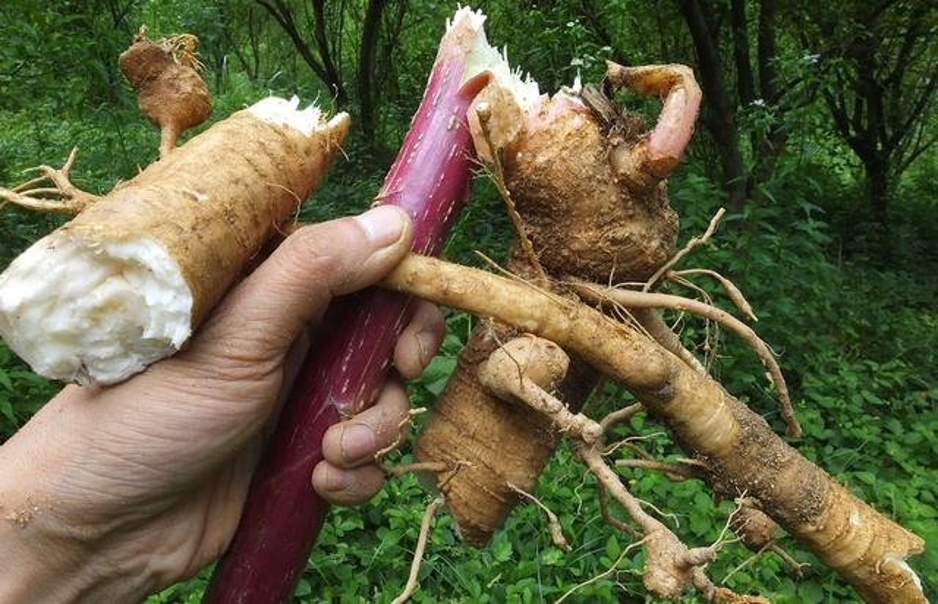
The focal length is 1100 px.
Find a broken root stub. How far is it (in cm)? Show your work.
Position in the image: (166, 90)
Edge pixels: (137, 37), (188, 128)
Size in pixels = √((188 − 137)² + (128 − 37)²) = 104 px
True size ≈ 3.2 cm
Distance = focal length × true size / size in pixels = 1100 × 3.2 / 104 = 33.8 cm
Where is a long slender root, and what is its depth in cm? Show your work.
Position in the image: (708, 314)
Edge pixels: (567, 279), (799, 425)
Size in pixels = √((799 − 567)² + (425 − 279)²) = 274 px
True size ≈ 8.2 cm
Distance = focal length × true size / size in pixels = 1100 × 8.2 / 274 = 32.9 cm
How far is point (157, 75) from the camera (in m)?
0.341
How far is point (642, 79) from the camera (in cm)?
32.7
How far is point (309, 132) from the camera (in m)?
0.331
